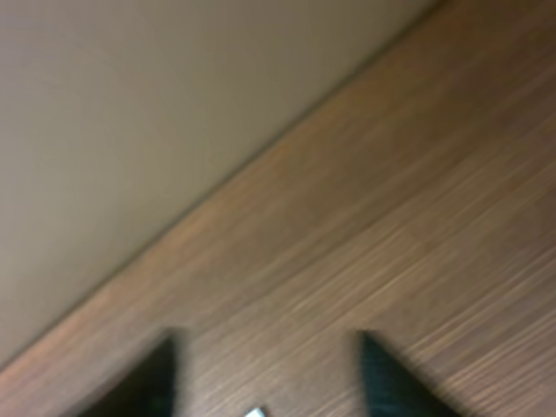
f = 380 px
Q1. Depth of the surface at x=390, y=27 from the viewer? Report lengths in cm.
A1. ~35.0 cm

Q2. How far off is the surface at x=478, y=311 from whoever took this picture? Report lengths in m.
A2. ~0.257 m

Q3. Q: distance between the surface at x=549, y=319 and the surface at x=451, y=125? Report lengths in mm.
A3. ~163 mm

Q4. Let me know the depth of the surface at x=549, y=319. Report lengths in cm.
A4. ~24.0 cm

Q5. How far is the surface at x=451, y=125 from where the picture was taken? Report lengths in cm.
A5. ~31.7 cm

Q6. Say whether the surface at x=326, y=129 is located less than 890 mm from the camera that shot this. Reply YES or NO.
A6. YES

